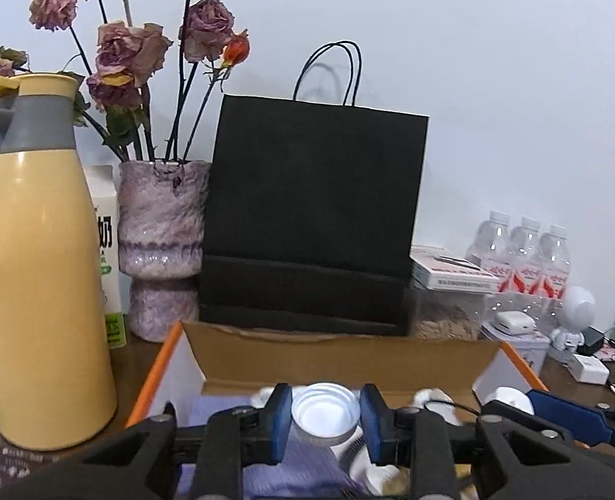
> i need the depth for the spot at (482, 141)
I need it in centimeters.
53.0 centimetres
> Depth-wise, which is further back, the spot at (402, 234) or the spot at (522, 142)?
The spot at (522, 142)
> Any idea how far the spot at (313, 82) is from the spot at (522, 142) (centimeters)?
34.2 centimetres
